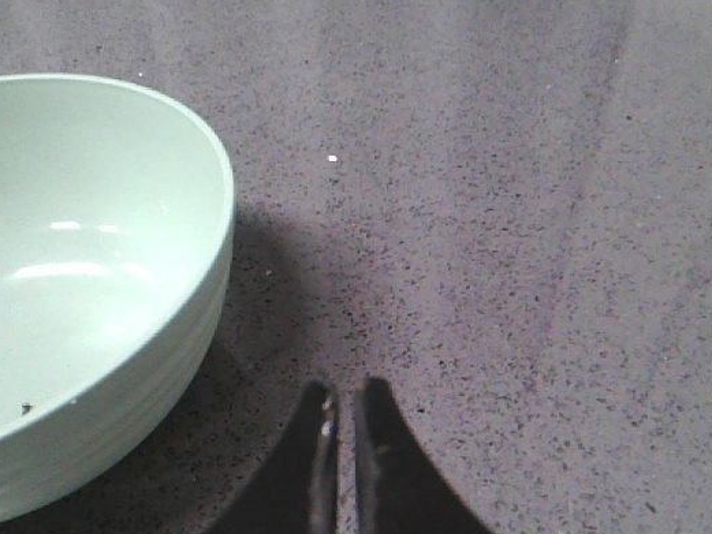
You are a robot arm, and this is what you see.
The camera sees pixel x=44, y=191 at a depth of 32 centimeters.
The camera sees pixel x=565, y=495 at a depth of 25 centimeters.
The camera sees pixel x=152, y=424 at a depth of 23 centimeters.
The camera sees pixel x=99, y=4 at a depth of 57 centimeters.
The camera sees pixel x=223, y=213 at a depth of 22 centimeters.
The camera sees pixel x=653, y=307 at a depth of 32 centimeters.
